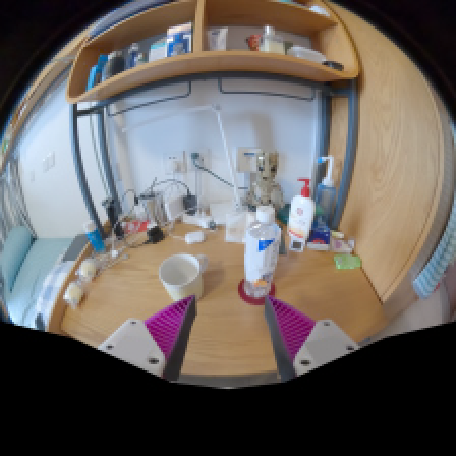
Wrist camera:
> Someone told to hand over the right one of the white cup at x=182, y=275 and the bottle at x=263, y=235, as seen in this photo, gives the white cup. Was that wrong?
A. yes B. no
A
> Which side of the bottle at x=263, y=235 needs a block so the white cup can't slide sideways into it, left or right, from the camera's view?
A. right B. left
B
